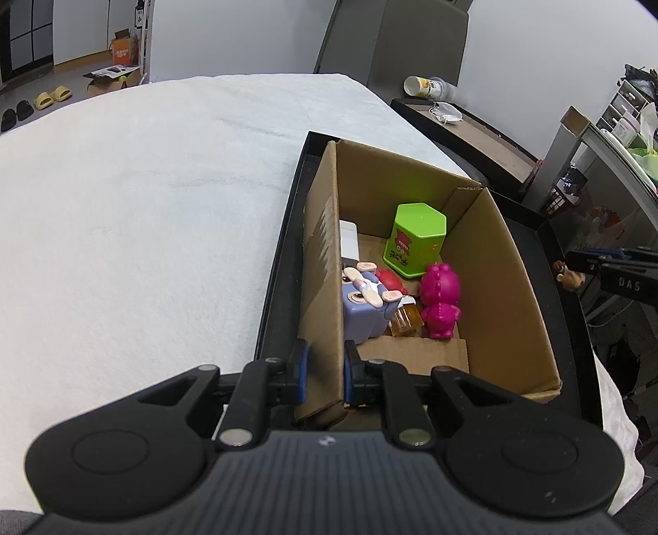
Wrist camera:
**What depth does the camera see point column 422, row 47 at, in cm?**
71.8 cm

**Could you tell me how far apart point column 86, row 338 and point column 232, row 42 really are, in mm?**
1562 mm

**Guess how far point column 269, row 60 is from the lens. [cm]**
133.9 cm

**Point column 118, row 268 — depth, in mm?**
227 mm

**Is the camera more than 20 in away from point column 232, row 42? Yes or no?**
Yes

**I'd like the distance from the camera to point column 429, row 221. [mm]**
259 mm

